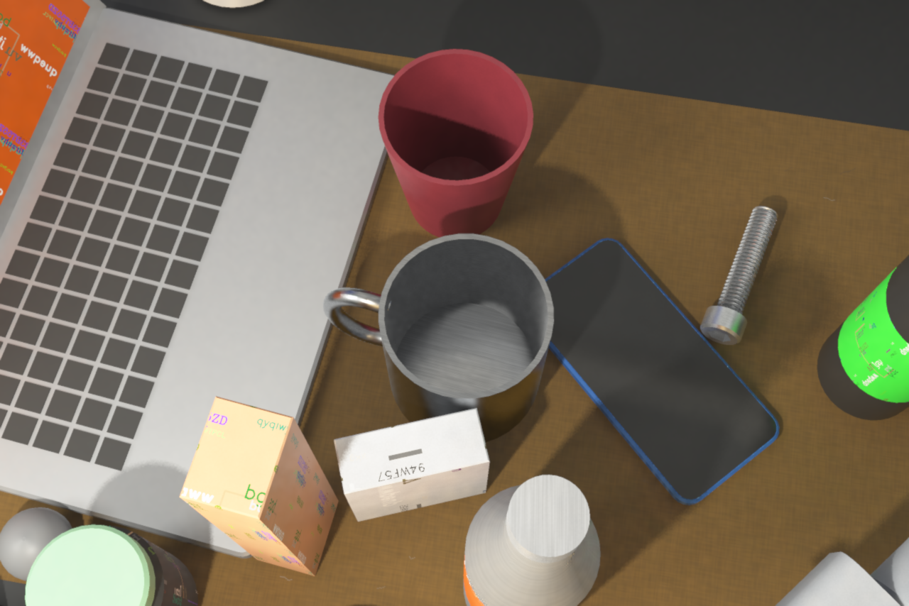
From the viewpoint of this photo, the phone at (654, 373) is 664mm away.
From the viewpoint of this photo, the cup at (455, 138) is 701mm away.
In this image, the depth of the ball at (29, 538) is roughly 601mm.
The spot at pixel (116, 511) lies at roughly 633mm from the camera.
In this image, the depth of the spot at pixel (185, 313) is roughly 674mm.
The straight-line distance between the spot at pixel (116, 511) and the phone at (654, 373) is 318mm.
From the ball at (29, 538) to the cup at (455, 138) it is 337mm.
